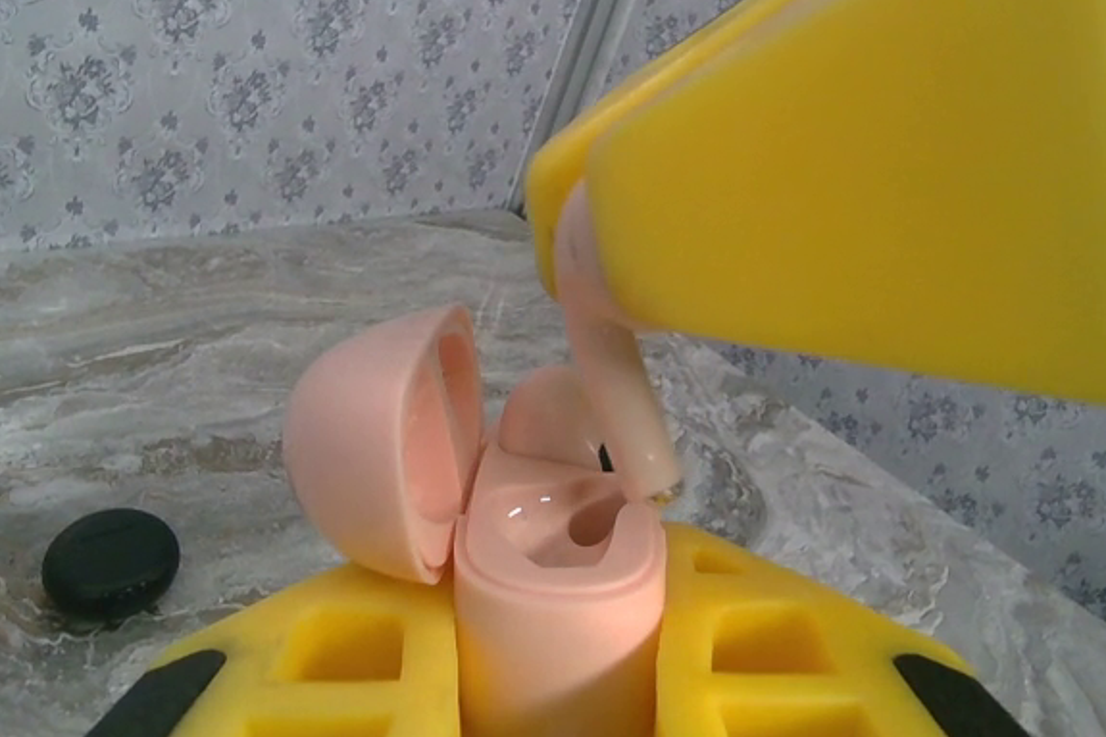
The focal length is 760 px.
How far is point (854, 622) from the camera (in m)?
0.065
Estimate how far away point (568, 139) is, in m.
0.072
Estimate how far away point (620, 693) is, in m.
0.066
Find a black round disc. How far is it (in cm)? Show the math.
Pixel: (114, 560)
Endpoints: (111, 508), (111, 620)
Size in the image = 620 - 508 = 112 px
Actual size ~ 4.7 cm
Distance from the camera = focal length * actual size / size in the image = 760 * 4.7 / 112 = 31.9 cm
